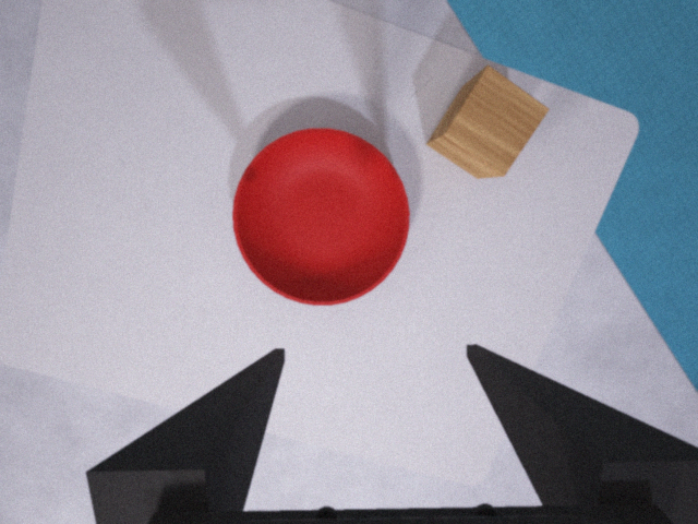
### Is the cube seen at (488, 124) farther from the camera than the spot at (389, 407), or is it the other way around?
the spot at (389, 407)

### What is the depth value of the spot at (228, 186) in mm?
272 mm

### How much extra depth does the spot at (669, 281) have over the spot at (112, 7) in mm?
782 mm

